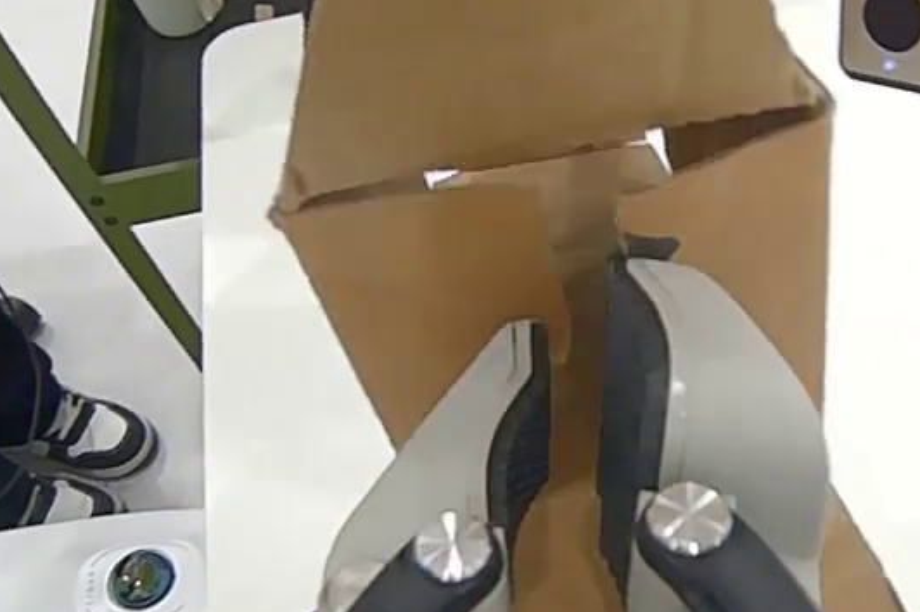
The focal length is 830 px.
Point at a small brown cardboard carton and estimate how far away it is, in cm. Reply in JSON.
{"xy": [550, 61], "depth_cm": 10.8}
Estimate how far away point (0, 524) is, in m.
0.870
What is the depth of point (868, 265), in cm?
46.7
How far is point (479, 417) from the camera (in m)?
0.105
